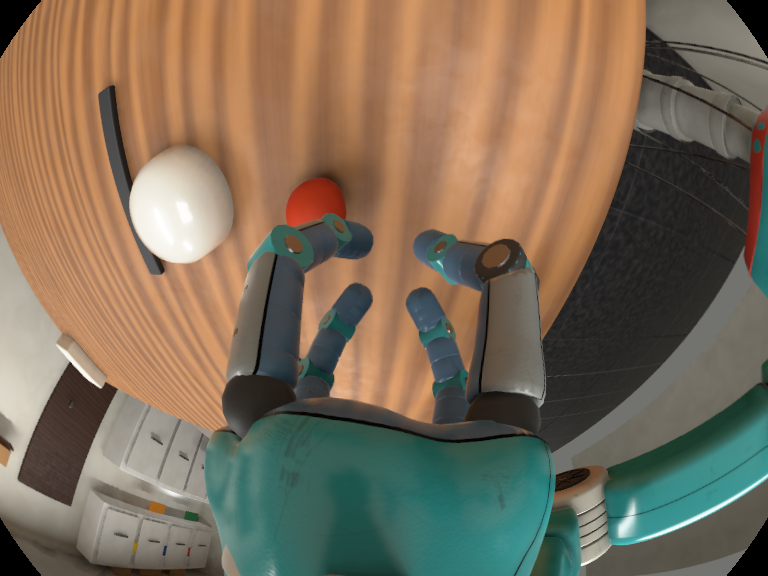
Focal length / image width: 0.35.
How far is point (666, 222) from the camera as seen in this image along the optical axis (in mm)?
945

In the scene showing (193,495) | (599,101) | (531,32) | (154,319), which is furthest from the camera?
(193,495)

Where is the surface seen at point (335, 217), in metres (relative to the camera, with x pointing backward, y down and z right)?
(-0.097, -0.026, -0.018)

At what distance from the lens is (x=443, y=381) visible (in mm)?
113

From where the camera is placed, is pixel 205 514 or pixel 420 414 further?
pixel 205 514

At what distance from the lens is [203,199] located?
0.203m

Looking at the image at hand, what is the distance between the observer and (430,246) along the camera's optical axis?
0.326ft

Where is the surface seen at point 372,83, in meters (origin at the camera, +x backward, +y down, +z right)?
(-0.171, -0.162, -0.009)

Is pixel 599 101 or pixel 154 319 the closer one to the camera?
pixel 599 101

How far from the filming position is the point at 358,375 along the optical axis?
16.98 inches

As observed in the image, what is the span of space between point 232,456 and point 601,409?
13.819 feet

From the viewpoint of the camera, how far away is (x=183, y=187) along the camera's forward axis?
18.6cm

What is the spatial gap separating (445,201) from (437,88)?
0.103 metres

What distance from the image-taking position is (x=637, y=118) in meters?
0.340

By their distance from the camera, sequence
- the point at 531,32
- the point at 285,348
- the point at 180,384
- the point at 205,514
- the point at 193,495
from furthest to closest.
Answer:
the point at 205,514 → the point at 193,495 → the point at 180,384 → the point at 531,32 → the point at 285,348

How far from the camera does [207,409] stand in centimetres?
68.3

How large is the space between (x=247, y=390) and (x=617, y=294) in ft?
6.678

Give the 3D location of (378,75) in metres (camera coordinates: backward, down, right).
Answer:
(-0.166, -0.167, -0.004)

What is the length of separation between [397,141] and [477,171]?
0.245 feet

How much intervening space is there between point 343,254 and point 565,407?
3.393 m

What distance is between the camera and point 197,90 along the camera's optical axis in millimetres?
163

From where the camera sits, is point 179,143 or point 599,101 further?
point 179,143

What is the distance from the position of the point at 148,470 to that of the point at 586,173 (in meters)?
4.138
